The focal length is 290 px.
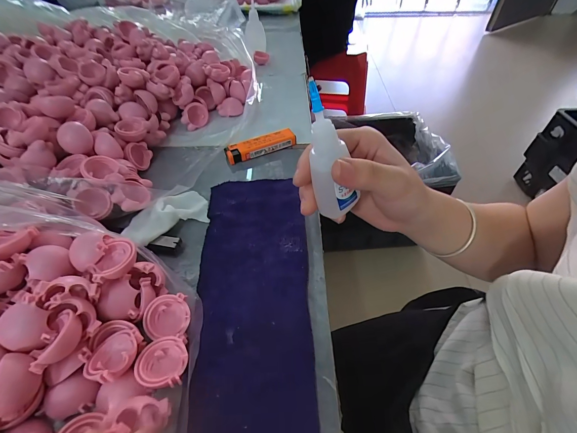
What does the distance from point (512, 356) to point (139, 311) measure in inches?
11.05

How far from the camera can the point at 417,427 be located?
0.281 metres

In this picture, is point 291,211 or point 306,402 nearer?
point 306,402

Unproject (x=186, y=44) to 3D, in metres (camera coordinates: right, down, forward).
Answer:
(-0.153, -0.257, 0.433)

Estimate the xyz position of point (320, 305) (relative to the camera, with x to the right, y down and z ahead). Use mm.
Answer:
(23, 66, 214)

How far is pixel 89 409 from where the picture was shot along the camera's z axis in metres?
0.169

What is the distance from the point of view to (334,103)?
1697 millimetres

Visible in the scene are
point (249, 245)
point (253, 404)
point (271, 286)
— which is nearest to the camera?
point (253, 404)

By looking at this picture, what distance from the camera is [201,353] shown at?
183mm

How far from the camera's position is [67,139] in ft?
0.859

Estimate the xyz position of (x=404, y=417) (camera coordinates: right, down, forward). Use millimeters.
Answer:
(127, 220, 317)

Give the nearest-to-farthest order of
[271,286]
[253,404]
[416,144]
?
[253,404]
[271,286]
[416,144]

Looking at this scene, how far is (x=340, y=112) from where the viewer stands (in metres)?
1.762

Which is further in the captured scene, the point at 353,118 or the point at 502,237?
the point at 353,118

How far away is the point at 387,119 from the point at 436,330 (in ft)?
3.309

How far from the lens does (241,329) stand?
0.195 meters

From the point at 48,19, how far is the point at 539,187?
5.685 ft

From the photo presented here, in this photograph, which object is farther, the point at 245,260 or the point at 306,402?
the point at 245,260

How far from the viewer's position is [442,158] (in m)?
0.937

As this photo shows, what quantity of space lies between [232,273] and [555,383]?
22.7 centimetres

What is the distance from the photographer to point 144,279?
0.655 ft

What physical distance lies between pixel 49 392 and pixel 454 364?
1.127 feet

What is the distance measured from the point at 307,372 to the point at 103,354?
126 millimetres
